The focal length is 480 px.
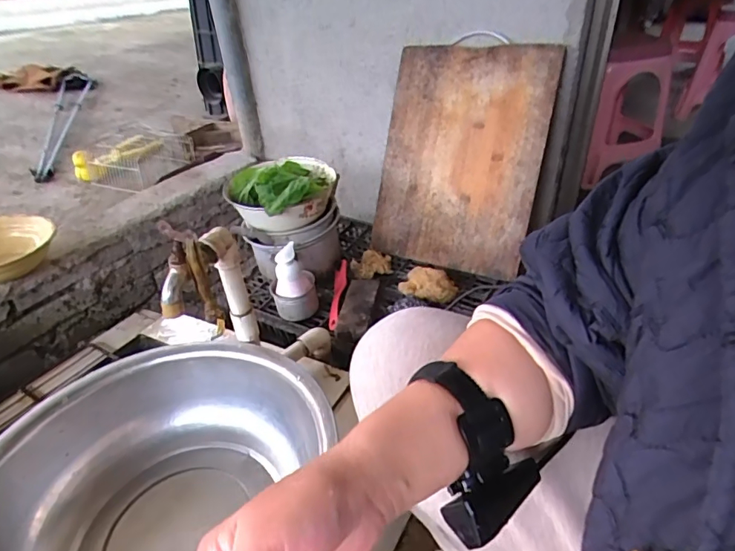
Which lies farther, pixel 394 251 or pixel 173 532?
pixel 394 251

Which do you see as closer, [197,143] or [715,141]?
[715,141]

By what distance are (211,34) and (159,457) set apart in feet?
3.69

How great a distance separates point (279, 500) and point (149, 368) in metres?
0.46

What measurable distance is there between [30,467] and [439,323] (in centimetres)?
48.5

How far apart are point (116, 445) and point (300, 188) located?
1.449ft

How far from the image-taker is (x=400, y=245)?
955 millimetres

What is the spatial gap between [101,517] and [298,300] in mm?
403

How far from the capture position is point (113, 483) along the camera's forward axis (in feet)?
1.89

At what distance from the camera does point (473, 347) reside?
1.090 feet

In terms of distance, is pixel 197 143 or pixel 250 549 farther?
pixel 197 143

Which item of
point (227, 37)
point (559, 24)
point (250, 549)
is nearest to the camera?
point (250, 549)

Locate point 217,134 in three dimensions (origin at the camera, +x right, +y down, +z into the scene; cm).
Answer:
(-43.8, -41.0, 140.9)

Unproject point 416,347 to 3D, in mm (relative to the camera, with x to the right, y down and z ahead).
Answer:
(41, 61, 405)

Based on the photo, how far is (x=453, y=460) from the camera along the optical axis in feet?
0.95

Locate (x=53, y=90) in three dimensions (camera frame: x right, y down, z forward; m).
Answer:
(-1.105, -0.650, 1.706)

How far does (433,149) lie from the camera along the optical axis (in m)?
0.89

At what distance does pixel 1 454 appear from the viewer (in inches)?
20.51

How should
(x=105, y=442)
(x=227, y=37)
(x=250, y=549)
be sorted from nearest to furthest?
(x=250, y=549) → (x=105, y=442) → (x=227, y=37)

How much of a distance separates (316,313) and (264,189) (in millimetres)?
232

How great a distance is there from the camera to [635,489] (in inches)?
7.60

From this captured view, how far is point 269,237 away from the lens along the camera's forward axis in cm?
85.7

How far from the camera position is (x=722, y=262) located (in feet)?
0.56
